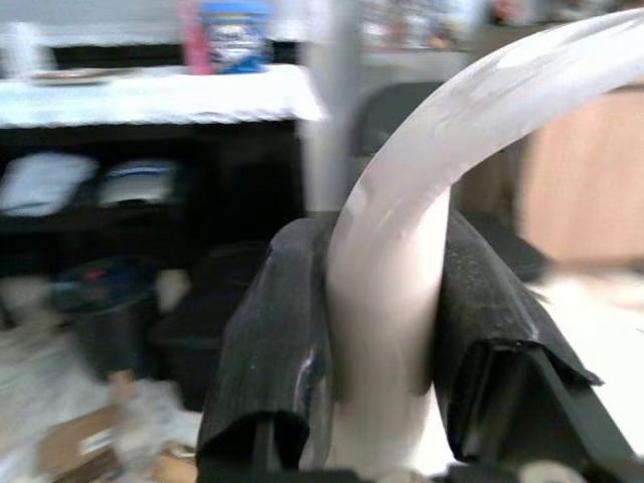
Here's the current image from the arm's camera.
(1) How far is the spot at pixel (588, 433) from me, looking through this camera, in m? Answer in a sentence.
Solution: The depth of the spot at pixel (588, 433) is 0.084 m.
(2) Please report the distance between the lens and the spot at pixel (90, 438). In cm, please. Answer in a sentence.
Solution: The depth of the spot at pixel (90, 438) is 89.7 cm.
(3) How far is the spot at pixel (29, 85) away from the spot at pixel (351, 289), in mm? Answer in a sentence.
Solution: A straight line from the spot at pixel (29, 85) to the spot at pixel (351, 289) would be 1197 mm long.
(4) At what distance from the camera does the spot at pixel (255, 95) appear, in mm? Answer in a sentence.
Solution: The estimated depth of the spot at pixel (255, 95) from the camera is 980 mm.
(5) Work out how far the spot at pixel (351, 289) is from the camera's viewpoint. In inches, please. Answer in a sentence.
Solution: From where the picture was taken, the spot at pixel (351, 289) is about 2.6 in away.
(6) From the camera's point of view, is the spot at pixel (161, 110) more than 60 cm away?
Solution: Yes.
